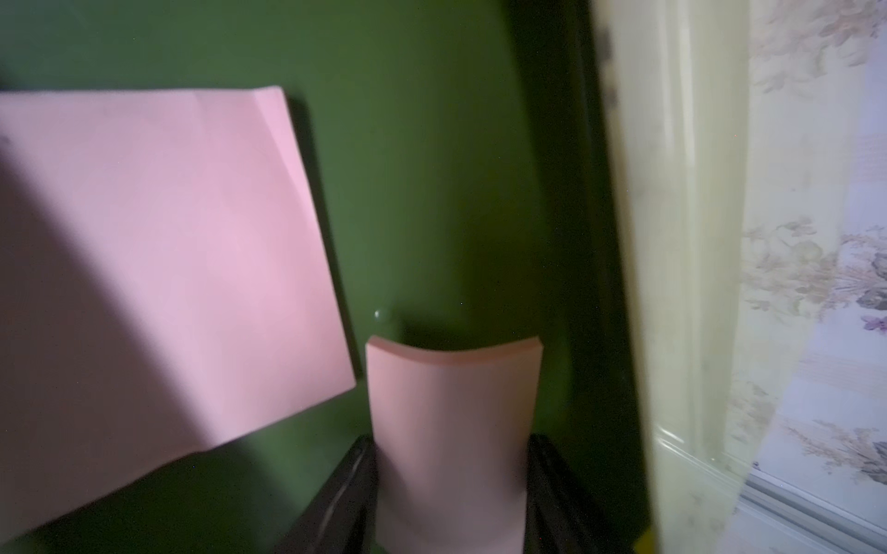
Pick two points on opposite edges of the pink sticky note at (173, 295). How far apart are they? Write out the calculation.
Physical size ≈ 7.9 cm
Endpoints: (169, 91), (177, 457)
Size in pixels = √((177 - 169)² + (457 - 91)²) = 366 px
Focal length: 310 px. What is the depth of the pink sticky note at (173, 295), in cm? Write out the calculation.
Depth = focal length × physical size / size in pixels = 310 × 7.9 / 366 = 6.7 cm
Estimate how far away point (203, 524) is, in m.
0.085
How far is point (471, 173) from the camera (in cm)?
10.5
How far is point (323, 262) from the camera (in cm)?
8.4
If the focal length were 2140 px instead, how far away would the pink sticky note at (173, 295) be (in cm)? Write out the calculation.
Depth = focal length × physical size / size in pixels = 2140 × 7.9 / 366 = 46.2 cm
